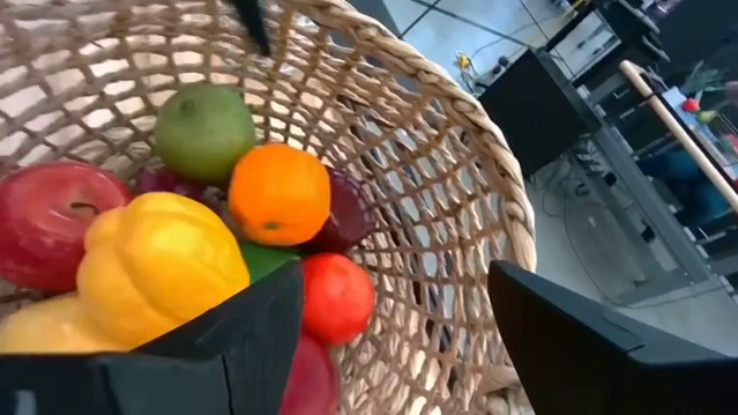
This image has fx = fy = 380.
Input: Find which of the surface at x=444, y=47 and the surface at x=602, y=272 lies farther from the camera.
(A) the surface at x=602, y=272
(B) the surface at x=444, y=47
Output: (B) the surface at x=444, y=47
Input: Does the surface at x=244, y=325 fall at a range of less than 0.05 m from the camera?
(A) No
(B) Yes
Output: (A) No
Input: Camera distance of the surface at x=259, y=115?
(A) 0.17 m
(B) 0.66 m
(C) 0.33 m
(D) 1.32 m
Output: (C) 0.33 m
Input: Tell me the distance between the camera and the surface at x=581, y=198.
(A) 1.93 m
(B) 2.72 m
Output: (B) 2.72 m
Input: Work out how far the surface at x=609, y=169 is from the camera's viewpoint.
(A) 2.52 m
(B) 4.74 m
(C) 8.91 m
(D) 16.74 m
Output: (A) 2.52 m
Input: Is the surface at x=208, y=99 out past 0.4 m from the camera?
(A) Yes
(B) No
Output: (B) No
